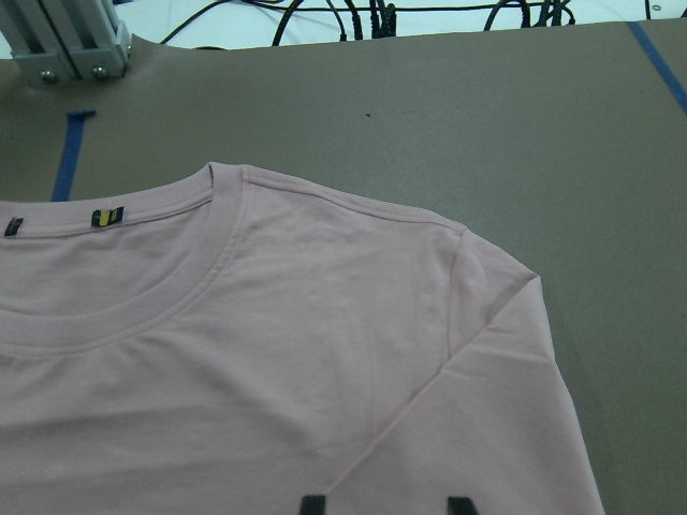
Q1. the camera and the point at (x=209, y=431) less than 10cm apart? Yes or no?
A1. no

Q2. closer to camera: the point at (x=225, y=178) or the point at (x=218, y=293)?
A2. the point at (x=218, y=293)

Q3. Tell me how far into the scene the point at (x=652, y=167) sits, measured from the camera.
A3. 30.4cm

